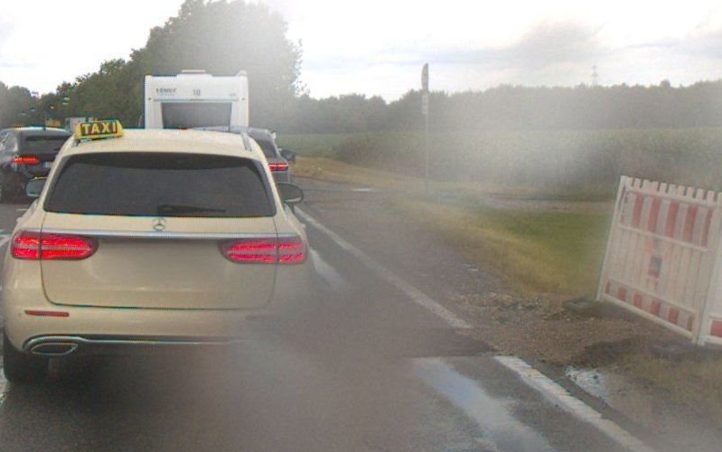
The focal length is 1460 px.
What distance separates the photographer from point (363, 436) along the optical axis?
744cm

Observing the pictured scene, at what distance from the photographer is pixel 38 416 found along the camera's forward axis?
7598mm

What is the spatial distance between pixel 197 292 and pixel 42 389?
115cm

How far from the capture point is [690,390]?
8.78 metres

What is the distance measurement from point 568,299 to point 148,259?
22.2ft

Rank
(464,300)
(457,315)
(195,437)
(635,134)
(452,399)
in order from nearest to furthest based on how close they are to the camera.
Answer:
(195,437) → (452,399) → (457,315) → (464,300) → (635,134)

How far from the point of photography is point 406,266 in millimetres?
17580

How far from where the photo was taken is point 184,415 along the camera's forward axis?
25.0 feet

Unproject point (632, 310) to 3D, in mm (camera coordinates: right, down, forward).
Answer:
(2167, 640, 12149)

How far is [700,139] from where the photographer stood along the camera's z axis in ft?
145

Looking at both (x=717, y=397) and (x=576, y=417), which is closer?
(x=576, y=417)

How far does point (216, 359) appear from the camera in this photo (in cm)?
764

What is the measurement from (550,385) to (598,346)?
1.95 m

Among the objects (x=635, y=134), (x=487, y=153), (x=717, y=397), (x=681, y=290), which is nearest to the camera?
(x=717, y=397)

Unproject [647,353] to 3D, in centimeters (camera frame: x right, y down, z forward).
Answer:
(190, 80, 1017)

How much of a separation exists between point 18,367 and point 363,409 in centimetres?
188

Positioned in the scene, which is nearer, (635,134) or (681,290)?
(681,290)

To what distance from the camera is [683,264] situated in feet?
35.1

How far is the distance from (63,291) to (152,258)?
0.50 meters

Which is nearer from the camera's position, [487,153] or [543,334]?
[543,334]

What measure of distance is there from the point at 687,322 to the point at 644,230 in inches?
55.8

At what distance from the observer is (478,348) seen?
10.4 m

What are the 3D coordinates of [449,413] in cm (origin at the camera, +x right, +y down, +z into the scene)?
(46, 95, 798)
